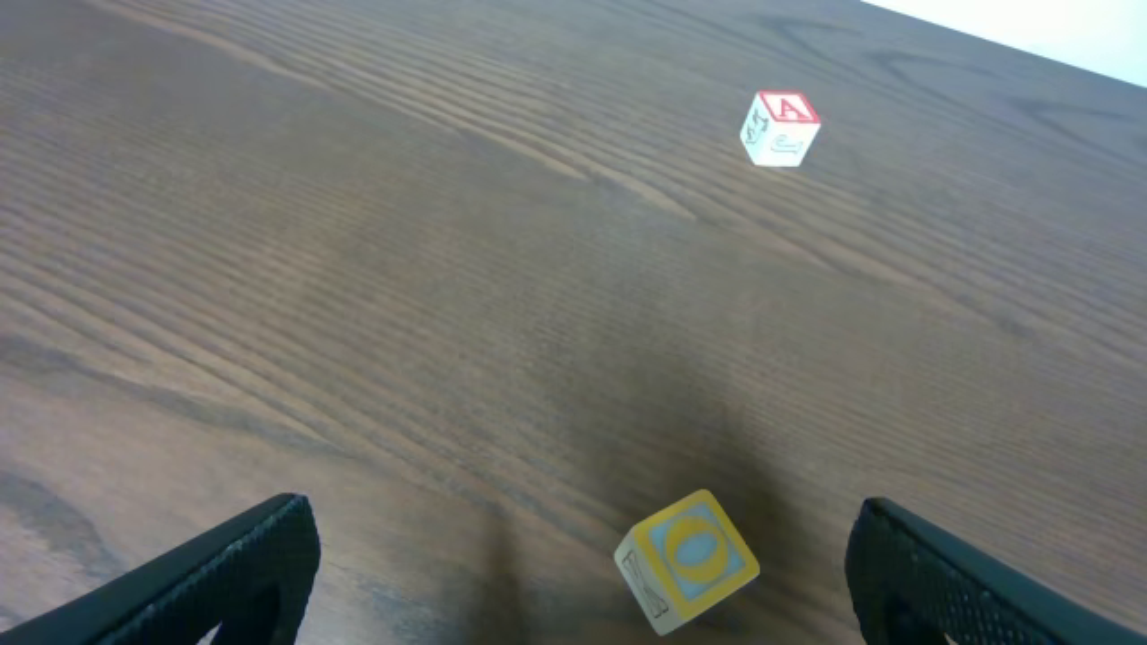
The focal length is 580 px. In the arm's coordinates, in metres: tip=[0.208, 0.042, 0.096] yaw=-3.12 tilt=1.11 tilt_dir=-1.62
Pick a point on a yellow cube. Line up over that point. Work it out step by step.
Yellow cube: at (687, 563)
Going straight down, the gripper lands at: (523, 638)
Error right in the picture ~ 0.044 m
Error up in the picture ~ 0.016 m
Picture right, in the arm's axes = (cos(yaw), sin(yaw)) = (cos(-3.12), sin(-3.12)) = (-1.000, -0.022)
Picture up, in the arm's axes = (-sin(yaw), cos(yaw)) = (0.022, -1.000)
Move = error right * picture right + error up * picture up = 0.044 * (-1.000, -0.022) + 0.016 * (0.022, -1.000) = (-0.044, -0.017) m
Goal = tip + move = (0.208, 0.042) + (-0.044, -0.017) = (0.164, 0.025) m
Distance to move = sqrt((-0.044)**2 + (-0.017)**2) = 0.047 m
Already lined up (within 0.02 m)? 0.047 >= 0.02, so no
